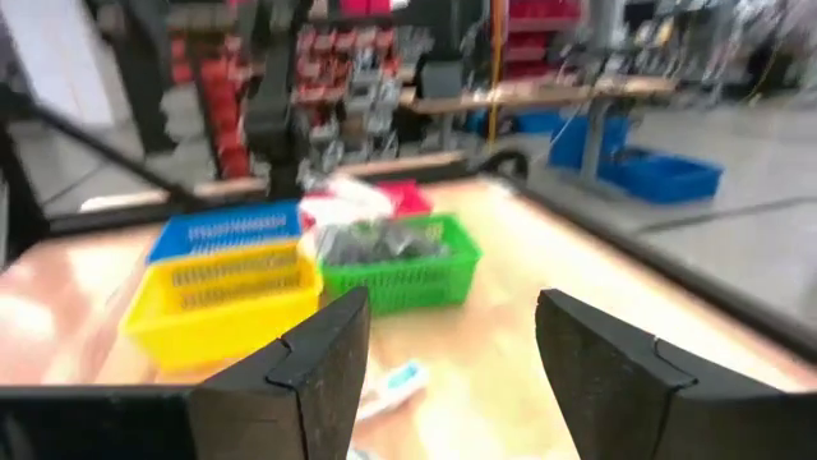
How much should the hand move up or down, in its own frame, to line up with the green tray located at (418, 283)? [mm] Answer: down: 122 millimeters
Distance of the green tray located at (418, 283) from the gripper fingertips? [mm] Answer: approximately 275 millimeters
